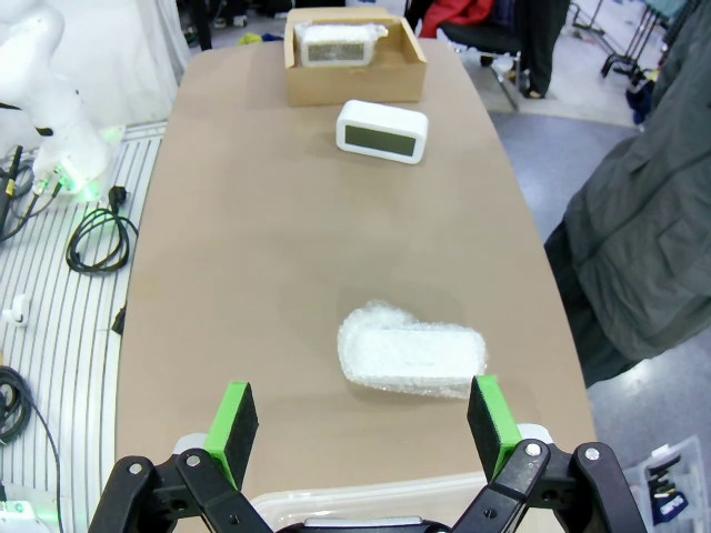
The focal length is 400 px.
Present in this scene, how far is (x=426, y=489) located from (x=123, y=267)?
63.2 cm

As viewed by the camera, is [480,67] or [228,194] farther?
[480,67]

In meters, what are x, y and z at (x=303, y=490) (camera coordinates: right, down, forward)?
(-0.056, 0.236, 0.394)

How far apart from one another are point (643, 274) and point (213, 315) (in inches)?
24.25

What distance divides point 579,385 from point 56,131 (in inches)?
39.31

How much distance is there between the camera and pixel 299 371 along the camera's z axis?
461 mm

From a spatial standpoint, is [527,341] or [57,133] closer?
[527,341]

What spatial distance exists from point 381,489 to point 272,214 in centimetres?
38.9

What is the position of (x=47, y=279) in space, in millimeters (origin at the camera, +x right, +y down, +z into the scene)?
(-619, 12, 646)

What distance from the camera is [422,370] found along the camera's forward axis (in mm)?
388

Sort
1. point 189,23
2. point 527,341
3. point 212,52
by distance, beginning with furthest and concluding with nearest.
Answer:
point 189,23 > point 212,52 > point 527,341

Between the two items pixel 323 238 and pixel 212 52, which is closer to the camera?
pixel 323 238

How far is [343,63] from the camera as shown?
732mm

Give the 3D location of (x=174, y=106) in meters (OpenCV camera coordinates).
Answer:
(-0.348, -0.324, 0.683)

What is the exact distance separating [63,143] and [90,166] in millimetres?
90

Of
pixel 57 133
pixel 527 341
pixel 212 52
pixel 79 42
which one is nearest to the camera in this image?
pixel 527 341

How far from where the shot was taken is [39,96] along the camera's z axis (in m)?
0.521

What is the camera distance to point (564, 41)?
2.735m

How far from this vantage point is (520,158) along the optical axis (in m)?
1.957

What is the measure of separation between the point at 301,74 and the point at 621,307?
2.152 feet

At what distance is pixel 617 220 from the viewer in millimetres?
549

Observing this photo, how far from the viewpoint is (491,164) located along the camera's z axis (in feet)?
2.076

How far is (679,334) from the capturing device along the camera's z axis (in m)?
0.490
